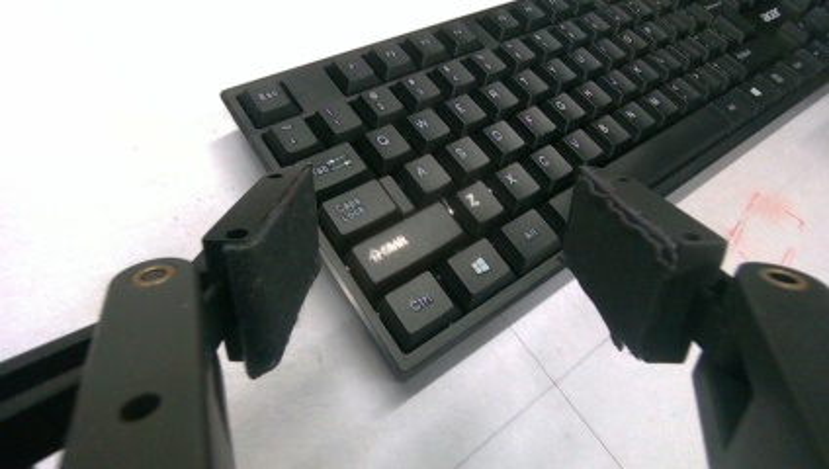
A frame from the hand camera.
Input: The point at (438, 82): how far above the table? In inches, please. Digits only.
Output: 0.7
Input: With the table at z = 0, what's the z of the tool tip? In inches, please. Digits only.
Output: 2.0
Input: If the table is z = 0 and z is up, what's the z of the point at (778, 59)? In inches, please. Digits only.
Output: 0.6
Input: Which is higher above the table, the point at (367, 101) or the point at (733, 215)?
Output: point at (367, 101)
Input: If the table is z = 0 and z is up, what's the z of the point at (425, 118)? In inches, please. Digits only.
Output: 0.8
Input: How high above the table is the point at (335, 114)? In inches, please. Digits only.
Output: 0.8
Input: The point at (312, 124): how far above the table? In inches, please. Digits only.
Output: 0.6
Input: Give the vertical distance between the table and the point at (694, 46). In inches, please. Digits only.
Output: 0.8
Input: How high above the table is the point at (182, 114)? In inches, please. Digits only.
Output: 0.0
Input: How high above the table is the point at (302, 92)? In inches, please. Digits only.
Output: 0.7
